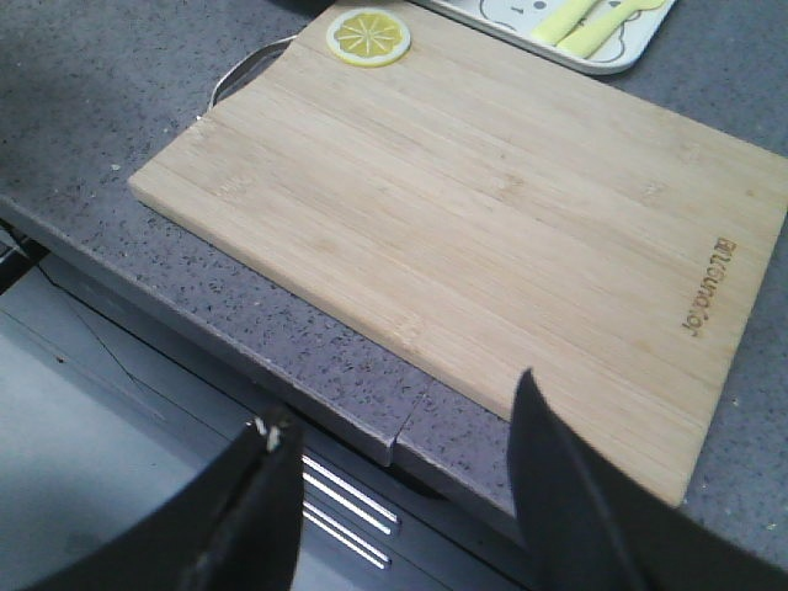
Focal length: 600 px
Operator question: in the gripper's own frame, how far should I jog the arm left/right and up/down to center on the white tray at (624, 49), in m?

Go 0.165 m right and 0.073 m up.

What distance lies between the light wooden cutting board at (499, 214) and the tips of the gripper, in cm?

24.8 cm in a straight line.

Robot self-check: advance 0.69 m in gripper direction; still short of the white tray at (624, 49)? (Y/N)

N

